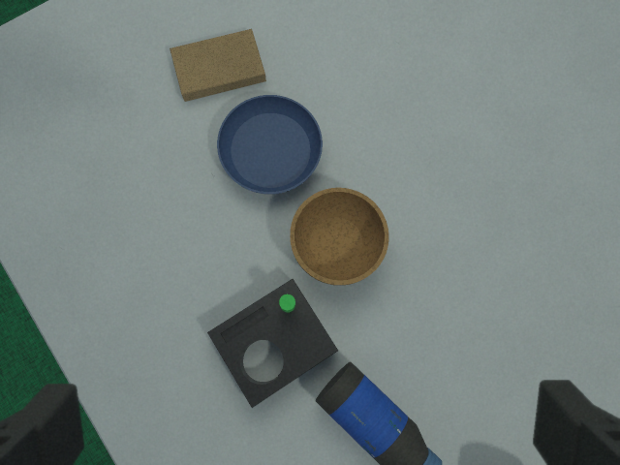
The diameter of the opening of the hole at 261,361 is 36 mm.
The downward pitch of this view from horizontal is 78 degrees.
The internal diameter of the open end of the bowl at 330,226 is 76 mm.
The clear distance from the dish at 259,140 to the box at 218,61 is 24 mm.
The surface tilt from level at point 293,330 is 0 degrees.
